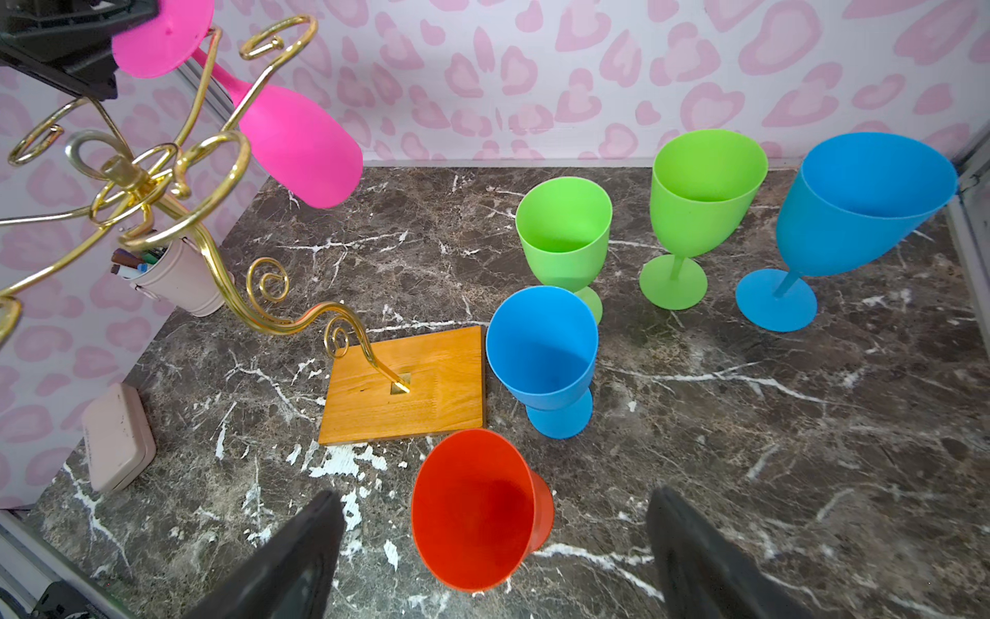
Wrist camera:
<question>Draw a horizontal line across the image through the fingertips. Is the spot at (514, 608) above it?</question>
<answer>no</answer>
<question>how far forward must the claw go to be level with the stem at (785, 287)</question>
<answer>approximately 27.2 cm</answer>
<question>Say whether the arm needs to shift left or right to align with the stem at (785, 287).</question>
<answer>right</answer>
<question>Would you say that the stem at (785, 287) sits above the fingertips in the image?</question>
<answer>yes</answer>
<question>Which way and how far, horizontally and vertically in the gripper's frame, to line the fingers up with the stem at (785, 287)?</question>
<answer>right 31.3 cm; down 5.5 cm</answer>
